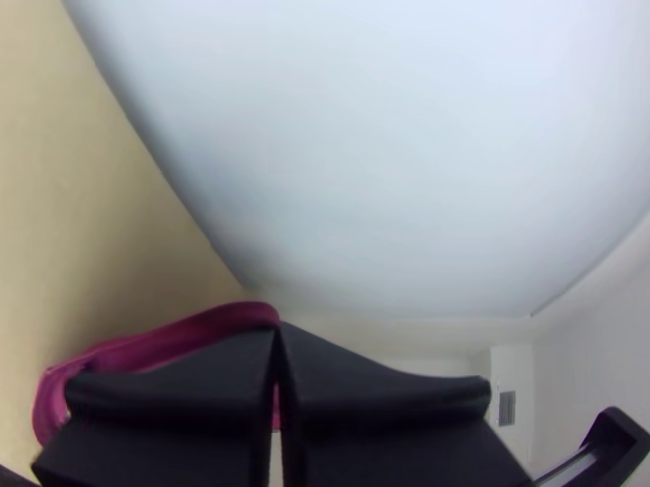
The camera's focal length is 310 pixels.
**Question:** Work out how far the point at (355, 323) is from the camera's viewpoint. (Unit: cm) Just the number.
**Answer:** 143

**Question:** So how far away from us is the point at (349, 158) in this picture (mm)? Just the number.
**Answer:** 559

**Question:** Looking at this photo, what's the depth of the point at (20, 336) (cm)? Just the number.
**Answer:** 17

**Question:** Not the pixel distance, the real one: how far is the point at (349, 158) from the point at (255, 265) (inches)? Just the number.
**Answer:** 21

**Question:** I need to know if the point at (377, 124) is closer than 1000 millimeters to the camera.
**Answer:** yes

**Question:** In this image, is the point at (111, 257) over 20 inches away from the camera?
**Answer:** no

